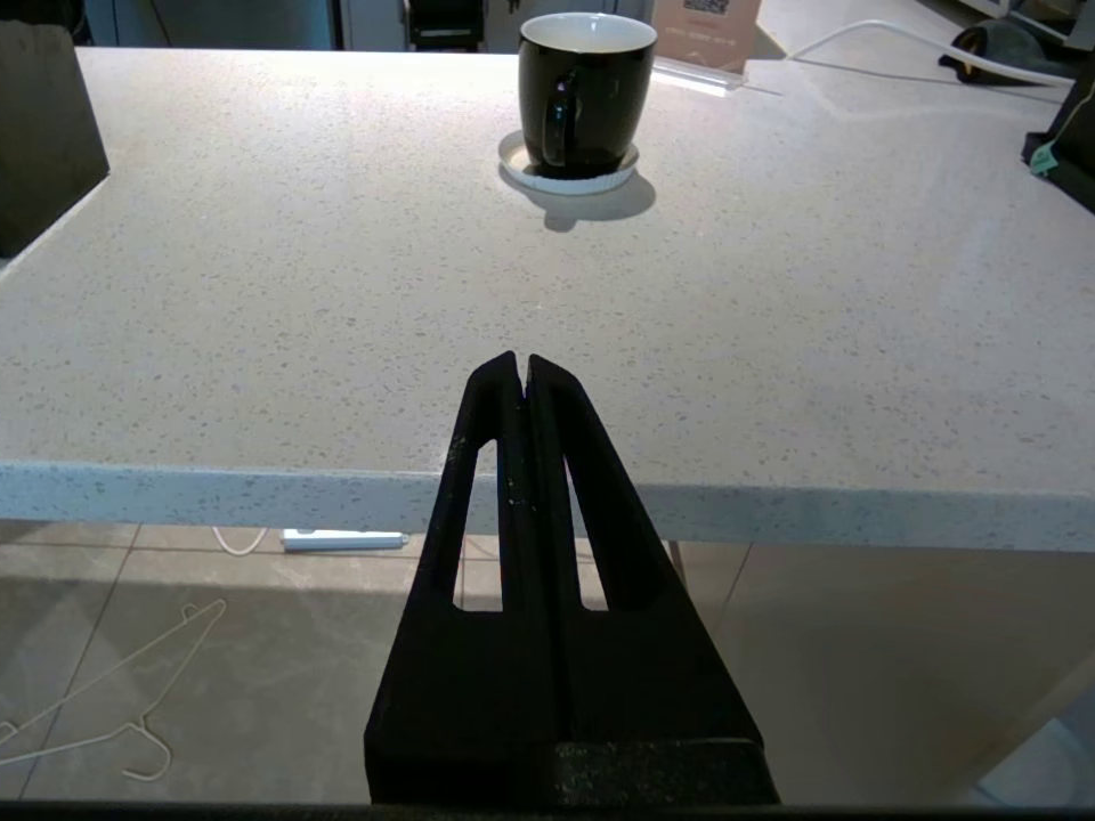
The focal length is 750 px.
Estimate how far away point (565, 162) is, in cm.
50.9
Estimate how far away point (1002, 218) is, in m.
0.507
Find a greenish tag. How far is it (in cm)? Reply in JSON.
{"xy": [1043, 161], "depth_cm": 54.9}
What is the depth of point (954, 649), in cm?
54.7
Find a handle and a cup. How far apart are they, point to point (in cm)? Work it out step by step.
Handle: pixel (561, 112), depth ≈ 48.3 cm
Cup: pixel (586, 53), depth ≈ 46.0 cm
Gap across the image ≈ 3.0 cm
Depth gap = 48.3 − 46.0 = 2.3 cm
Total distance = √(gap across the image² + depth gap²) = √(3.0² + 2.3²) = 3.8 cm
